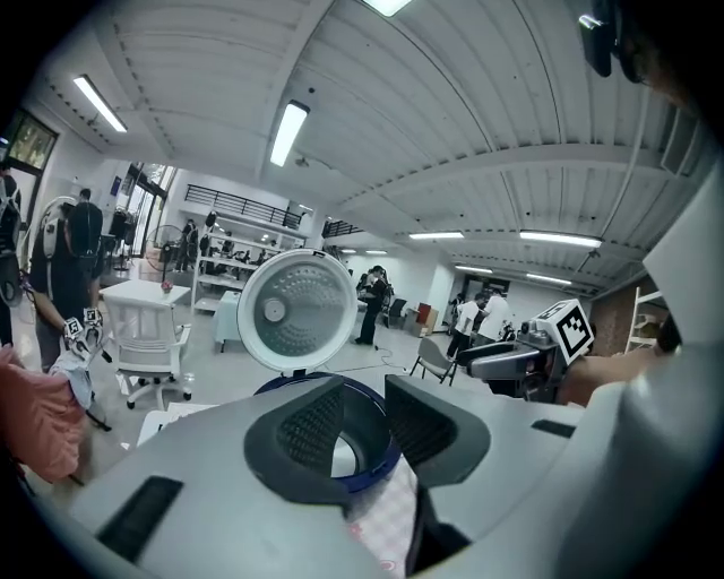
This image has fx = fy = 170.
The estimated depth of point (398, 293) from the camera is 4995 millimetres.
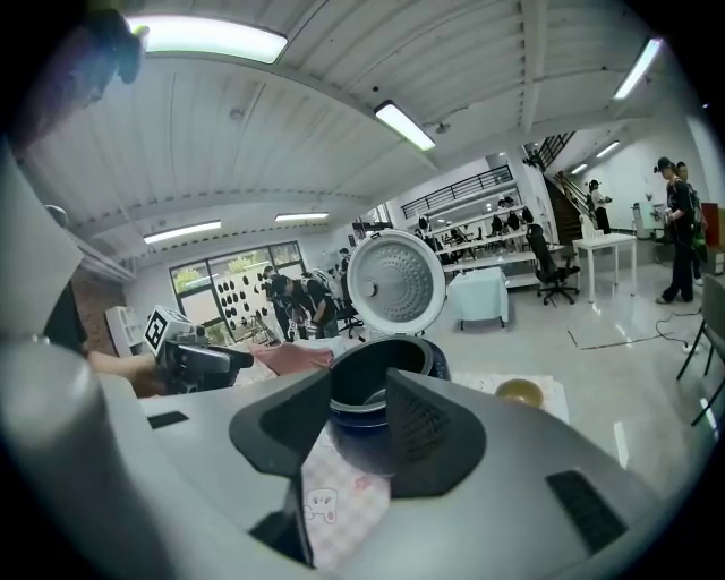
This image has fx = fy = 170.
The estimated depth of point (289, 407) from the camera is 63 millimetres.
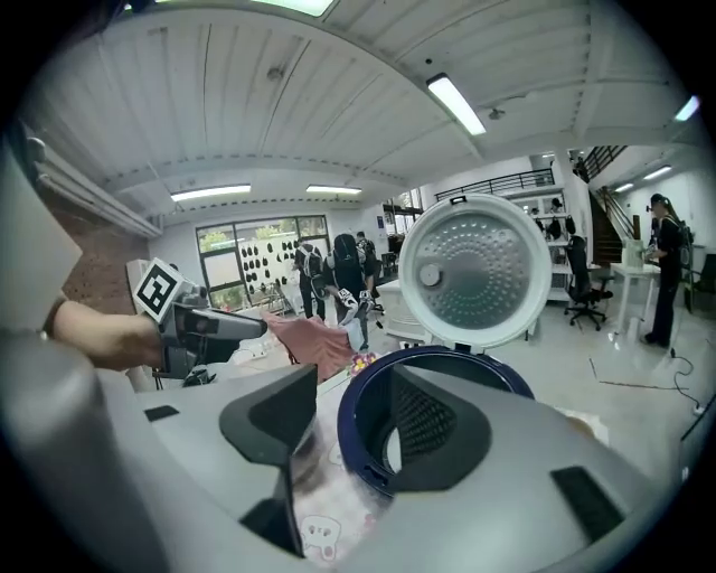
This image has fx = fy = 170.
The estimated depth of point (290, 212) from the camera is 4123 millimetres.
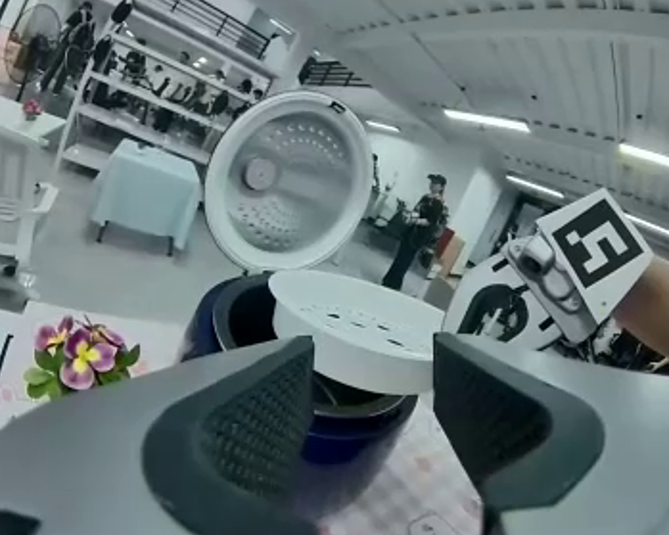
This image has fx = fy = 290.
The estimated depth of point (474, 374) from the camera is 89 millimetres.
